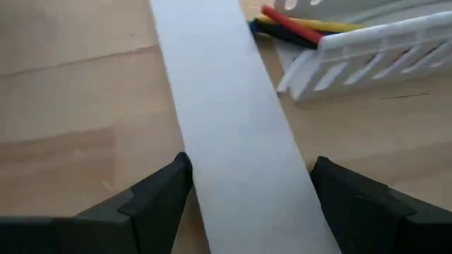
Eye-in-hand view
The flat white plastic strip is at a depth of 11 centimetres.
